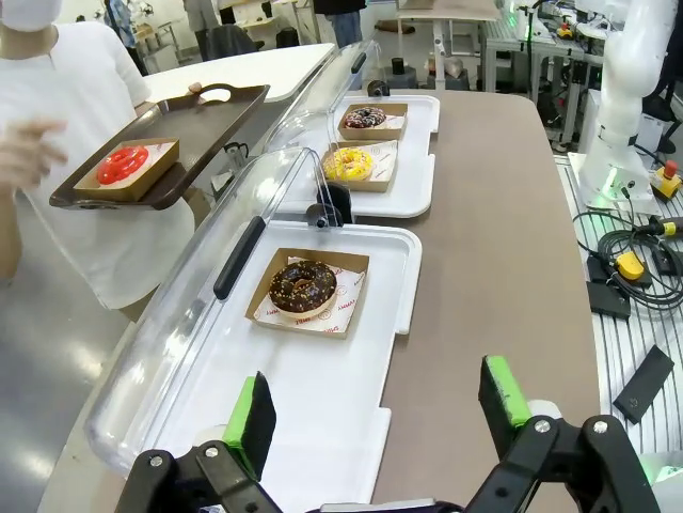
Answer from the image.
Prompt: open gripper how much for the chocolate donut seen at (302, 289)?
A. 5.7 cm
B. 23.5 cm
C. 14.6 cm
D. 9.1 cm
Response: D. 9.1 cm

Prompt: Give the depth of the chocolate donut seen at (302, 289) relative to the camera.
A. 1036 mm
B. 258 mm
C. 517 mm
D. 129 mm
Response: C. 517 mm

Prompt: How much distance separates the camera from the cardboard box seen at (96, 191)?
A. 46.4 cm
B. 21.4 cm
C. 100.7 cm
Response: A. 46.4 cm

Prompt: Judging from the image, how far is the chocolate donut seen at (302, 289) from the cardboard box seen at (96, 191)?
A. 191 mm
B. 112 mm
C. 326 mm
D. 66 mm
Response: C. 326 mm

